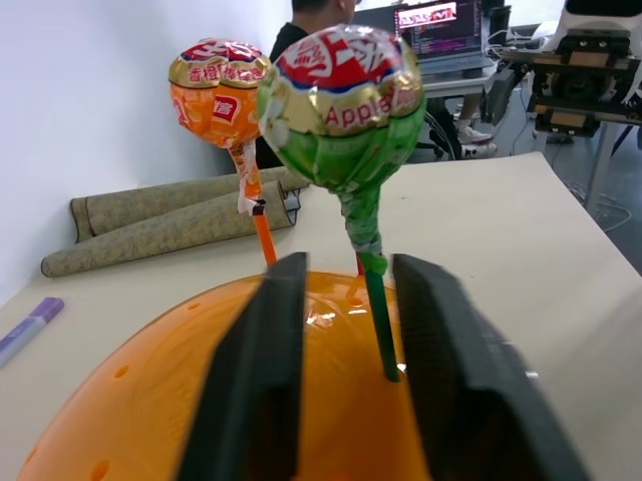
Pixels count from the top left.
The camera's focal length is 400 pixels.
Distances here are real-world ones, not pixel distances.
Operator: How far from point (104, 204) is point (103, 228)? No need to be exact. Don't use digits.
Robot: forty-three millimetres
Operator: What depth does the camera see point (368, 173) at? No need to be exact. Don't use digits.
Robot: eighty-five millimetres
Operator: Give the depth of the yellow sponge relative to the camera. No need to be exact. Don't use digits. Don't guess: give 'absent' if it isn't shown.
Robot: absent
